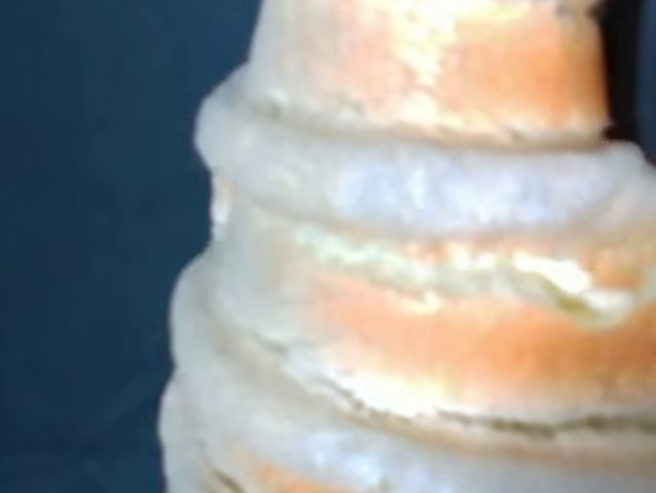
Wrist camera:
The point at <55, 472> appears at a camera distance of 0.32 m.
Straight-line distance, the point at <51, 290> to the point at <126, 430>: 0.05 m.
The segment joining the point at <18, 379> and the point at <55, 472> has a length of 0.03 m.
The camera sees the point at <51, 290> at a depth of 0.34 m.
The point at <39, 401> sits 0.33 m from the camera.
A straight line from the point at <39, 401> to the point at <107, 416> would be 0.02 m long.
